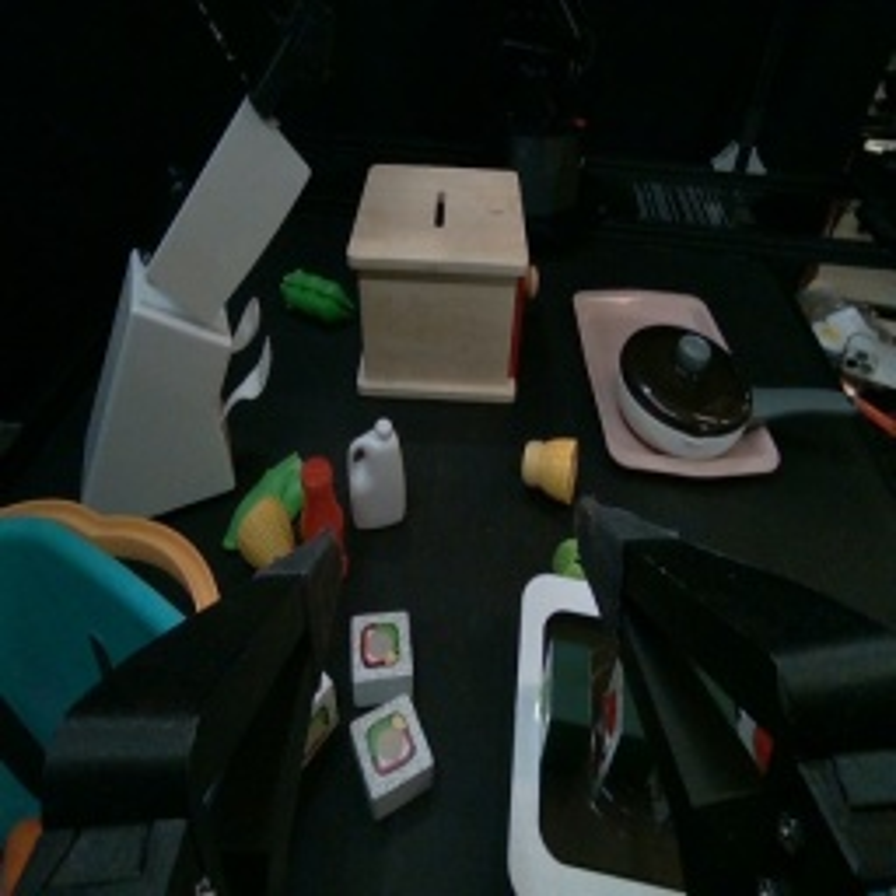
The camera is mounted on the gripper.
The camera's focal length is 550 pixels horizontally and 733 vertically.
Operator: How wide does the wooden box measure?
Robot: about 12.8 cm
